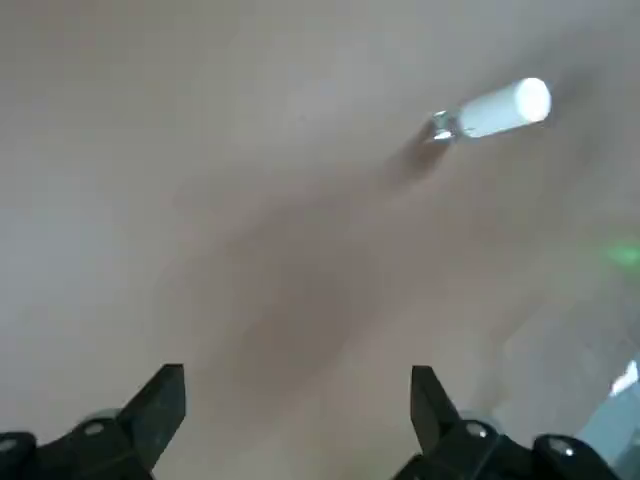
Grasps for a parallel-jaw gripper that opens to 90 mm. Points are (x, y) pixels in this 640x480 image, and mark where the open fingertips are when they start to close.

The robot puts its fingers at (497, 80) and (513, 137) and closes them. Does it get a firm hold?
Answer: Yes

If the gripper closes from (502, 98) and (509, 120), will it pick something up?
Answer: No

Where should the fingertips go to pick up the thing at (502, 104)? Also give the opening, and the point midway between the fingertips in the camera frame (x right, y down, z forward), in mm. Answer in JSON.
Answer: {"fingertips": [[509, 77], [523, 132]], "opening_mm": 82, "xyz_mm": [287, -207, 566]}

